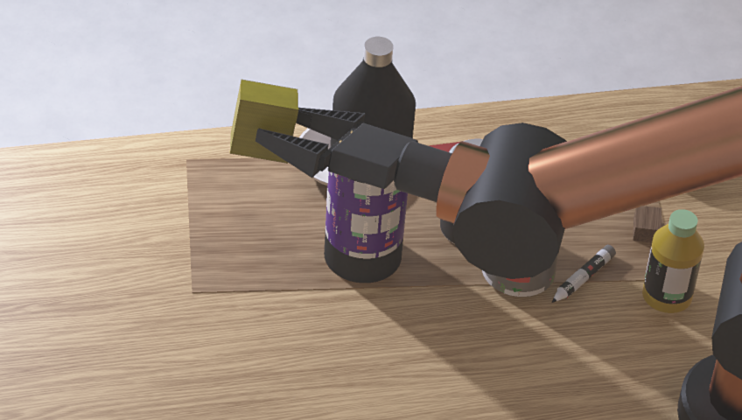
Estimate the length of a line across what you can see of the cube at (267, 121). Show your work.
Actual span ≈ 6.1 cm
Opposite edges: (233, 116), (294, 126)
Span in the image = √((294 - 233)² + (126 - 116)²) = 62 px
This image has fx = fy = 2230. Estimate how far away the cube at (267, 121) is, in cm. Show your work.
Depth = focal length × actual span / span in the image = 2230 × 6.1 / 62 = 219.4 cm
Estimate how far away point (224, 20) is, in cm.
390.4
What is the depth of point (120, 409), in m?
2.34
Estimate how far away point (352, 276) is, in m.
2.48
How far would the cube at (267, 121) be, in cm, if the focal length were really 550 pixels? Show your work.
Depth = focal length × actual span / span in the image = 550 × 6.1 / 62 = 54.1 cm
